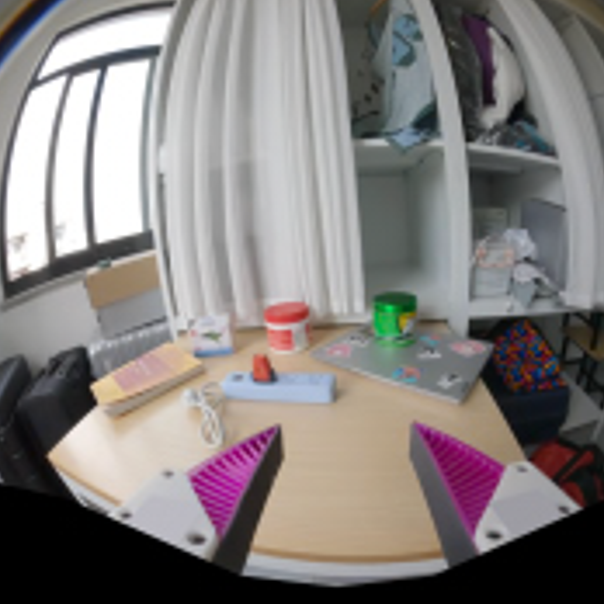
Please estimate how far the spot near x=393, y=317 lies from the spot near x=286, y=328. Tell me briefly.
Answer: Around 217 millimeters, point to point.
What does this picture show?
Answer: It shows a gripper's view of a wooden table holding several everyday items, with curtains and shelves behind it.
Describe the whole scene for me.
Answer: A light wooden table stands in front of white curtains and open white shelves, with a window on the left. On the table are a book, a power strip with a white cable, a small box, a red and white container, and a green container on a sticker-covered laptop. Two gripper fingers with magenta ribbed insides reach in from the bottom of the view.
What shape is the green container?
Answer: The green container is a short, rounded cylinder.
Let me know the depth of the spot at x=376, y=459. Tell me briefly.
Answer: Looks like 318 millimeters.
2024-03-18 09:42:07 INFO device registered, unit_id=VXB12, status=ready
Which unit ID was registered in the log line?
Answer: The registered unit ID is VXB12.
